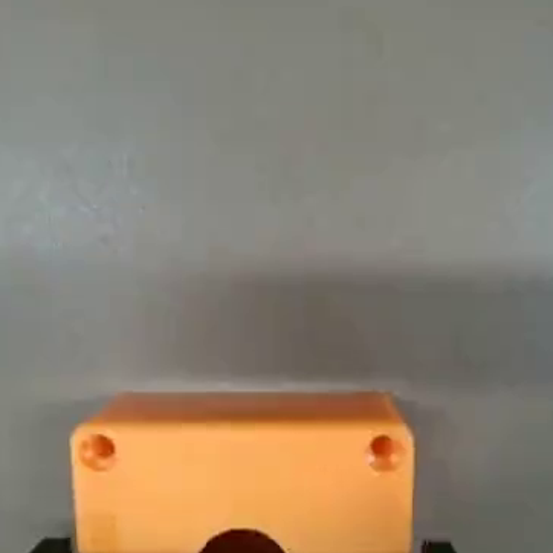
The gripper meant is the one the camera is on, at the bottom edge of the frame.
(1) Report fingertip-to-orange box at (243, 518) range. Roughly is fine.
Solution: 1 inch
